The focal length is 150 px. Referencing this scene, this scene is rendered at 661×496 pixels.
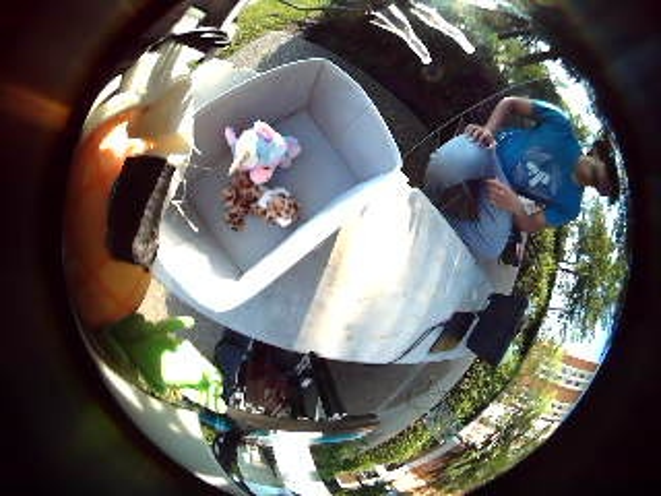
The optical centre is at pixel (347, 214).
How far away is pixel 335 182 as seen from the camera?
33.6 cm

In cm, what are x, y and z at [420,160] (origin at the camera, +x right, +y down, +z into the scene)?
(62.8, -57.4, 114.3)

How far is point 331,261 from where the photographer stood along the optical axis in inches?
14.29

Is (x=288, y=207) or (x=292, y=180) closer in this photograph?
(x=288, y=207)

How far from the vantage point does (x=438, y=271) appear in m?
0.513

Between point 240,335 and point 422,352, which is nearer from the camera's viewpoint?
point 240,335

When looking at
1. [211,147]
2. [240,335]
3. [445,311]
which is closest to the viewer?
[211,147]

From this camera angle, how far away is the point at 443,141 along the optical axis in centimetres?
116.6

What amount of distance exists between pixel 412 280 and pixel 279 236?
1.347 ft

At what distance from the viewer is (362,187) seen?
27.5 cm

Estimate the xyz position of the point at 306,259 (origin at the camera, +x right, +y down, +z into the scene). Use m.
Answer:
(-0.085, 0.068, 0.343)

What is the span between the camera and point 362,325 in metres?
0.417

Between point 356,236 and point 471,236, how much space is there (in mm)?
665

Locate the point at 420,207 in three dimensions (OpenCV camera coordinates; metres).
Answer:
(0.237, -0.068, 0.455)

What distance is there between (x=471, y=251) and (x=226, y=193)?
0.959 meters

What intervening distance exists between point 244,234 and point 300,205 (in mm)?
129

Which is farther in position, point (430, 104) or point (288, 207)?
point (430, 104)

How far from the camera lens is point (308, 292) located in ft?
1.155

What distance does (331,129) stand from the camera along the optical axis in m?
0.285

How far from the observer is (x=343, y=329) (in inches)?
15.69

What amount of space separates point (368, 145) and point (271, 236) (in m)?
0.255

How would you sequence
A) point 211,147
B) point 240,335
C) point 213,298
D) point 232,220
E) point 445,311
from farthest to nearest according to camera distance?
point 445,311
point 240,335
point 232,220
point 211,147
point 213,298

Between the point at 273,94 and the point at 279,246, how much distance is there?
10.47 inches
